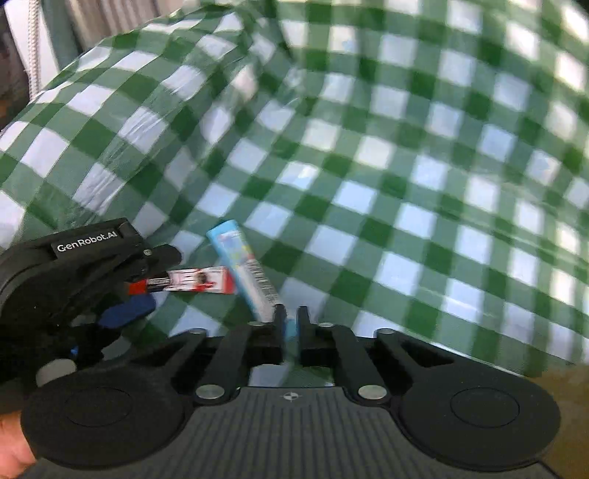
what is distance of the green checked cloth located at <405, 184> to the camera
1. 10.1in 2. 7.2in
1

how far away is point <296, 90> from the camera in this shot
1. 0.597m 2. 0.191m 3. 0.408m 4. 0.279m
4

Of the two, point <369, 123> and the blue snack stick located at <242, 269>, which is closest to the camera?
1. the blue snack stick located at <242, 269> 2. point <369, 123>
1

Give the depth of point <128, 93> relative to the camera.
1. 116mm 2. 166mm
2

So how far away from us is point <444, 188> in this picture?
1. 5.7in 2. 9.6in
2

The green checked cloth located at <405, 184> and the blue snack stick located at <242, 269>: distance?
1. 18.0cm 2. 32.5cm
1

